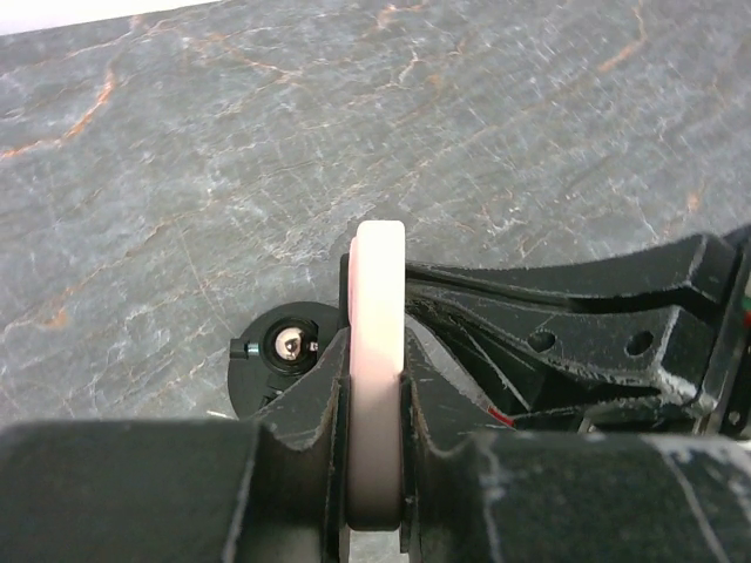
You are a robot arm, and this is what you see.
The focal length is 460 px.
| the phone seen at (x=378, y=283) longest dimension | 2.7 inches |
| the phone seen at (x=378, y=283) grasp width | 0.4 inches |
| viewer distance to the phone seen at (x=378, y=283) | 4.1 inches |
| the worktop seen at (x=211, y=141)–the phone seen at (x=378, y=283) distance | 13.8 inches |
